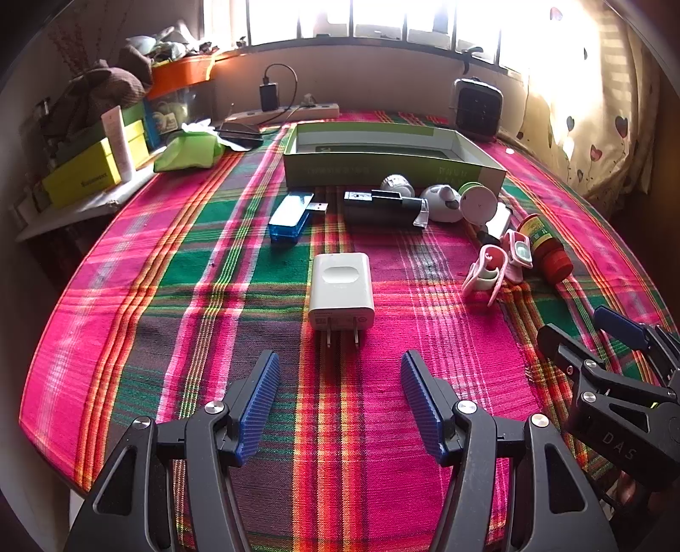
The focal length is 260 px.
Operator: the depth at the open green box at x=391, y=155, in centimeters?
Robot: About 22.0 centimeters
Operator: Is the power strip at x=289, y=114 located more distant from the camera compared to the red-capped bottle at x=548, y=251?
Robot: Yes
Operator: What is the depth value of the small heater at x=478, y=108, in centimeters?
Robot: About 38.6 centimeters
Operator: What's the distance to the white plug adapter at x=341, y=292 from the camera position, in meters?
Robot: About 0.129 meters
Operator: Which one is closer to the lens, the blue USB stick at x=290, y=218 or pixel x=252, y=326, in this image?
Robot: Pixel x=252, y=326
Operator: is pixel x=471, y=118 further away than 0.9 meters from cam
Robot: No
